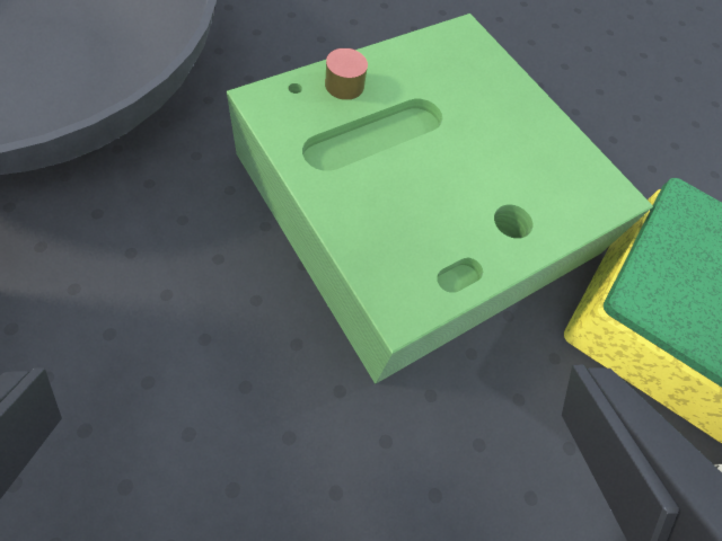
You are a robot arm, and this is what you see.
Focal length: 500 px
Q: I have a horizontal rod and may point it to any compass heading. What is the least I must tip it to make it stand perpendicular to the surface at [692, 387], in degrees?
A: 0°.
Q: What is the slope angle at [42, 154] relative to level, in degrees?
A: 68°.
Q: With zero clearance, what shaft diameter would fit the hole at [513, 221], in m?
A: 0.013 meters.
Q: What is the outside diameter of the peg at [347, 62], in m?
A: 0.015 meters.
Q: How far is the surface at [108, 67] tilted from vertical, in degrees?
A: 90°.
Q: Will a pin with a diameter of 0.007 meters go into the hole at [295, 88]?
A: No.
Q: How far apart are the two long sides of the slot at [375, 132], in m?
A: 0.016 meters.
